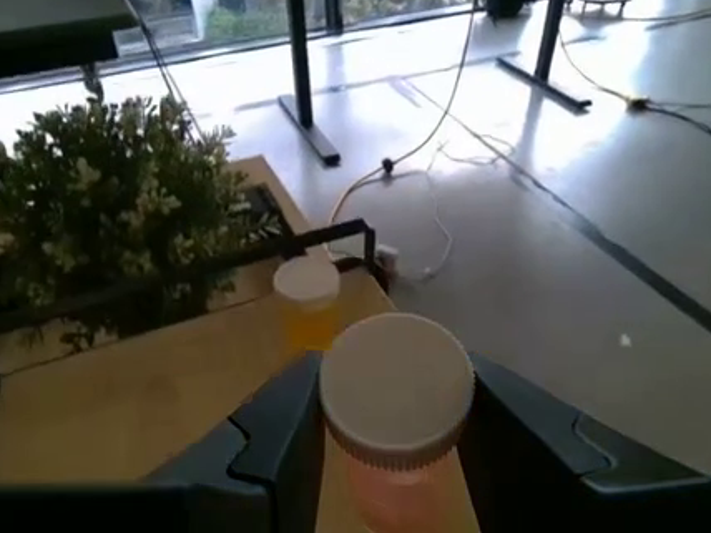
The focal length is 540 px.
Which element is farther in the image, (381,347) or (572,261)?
(572,261)

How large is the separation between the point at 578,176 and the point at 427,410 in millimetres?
2398

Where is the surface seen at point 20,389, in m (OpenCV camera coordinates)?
(-0.159, 0.059, 0.250)

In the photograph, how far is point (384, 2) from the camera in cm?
363.4

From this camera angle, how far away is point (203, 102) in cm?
291.9

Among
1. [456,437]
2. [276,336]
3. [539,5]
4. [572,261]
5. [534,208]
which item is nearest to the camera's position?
[456,437]

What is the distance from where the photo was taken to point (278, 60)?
10.874ft

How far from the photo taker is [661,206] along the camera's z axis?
2089 mm

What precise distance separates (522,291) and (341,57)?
2167mm

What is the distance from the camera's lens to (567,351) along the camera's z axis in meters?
1.557

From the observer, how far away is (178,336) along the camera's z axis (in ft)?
0.904

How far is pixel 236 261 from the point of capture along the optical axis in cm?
27.1

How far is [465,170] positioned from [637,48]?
180.3 cm

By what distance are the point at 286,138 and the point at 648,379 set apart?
1.824m

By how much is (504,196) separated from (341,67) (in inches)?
60.56

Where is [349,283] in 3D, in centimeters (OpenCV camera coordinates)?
(-0.3, 1.0, 30.6)

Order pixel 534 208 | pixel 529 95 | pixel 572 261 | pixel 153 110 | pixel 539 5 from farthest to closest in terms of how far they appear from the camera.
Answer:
pixel 539 5
pixel 529 95
pixel 534 208
pixel 572 261
pixel 153 110

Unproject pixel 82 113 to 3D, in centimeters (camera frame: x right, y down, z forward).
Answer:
(-16.9, -9.4, 32.9)

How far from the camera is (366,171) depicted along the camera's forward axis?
2.341m

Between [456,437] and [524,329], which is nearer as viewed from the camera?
[456,437]

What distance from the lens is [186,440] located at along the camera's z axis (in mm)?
229

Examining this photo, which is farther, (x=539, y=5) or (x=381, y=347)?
(x=539, y=5)

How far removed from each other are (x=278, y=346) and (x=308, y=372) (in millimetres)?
181
